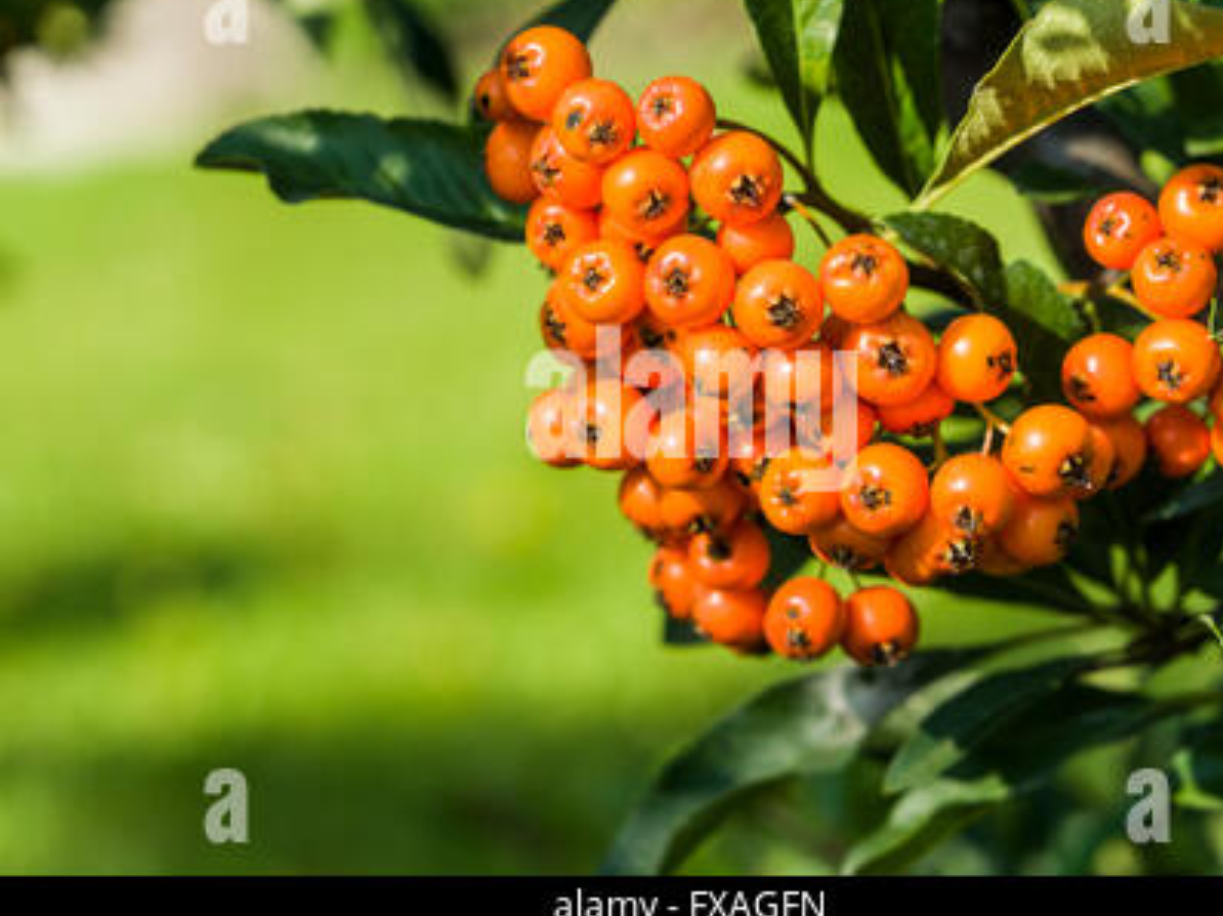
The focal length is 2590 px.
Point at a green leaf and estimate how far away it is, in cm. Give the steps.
Location: (766, 754)
Edge pixels: (603, 868), (975, 653)
Apparent size = sqrt((975 - 603)^2 + (868 - 653)^2) = 430 px
Physical size ≈ 4.6 cm
Depth = focal length * physical size / apparent size = 2590 * 4.6 / 430 = 27.7 cm
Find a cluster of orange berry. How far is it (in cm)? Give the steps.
Location: (778, 373)
Edge pixels: (477, 102), (1049, 564)
Apparent size = sqrt((1049 - 477)^2 + (564 - 102)^2) = 735 px
Physical size ≈ 5.9 cm
Depth = focal length * physical size / apparent size = 2590 * 5.9 / 735 = 20.8 cm
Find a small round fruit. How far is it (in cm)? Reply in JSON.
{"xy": [1206, 207], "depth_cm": 21.1}
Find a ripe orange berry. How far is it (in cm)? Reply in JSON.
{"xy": [892, 358], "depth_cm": 20.4}
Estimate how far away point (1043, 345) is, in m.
0.22
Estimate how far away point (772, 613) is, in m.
0.23
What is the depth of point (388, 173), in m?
0.23
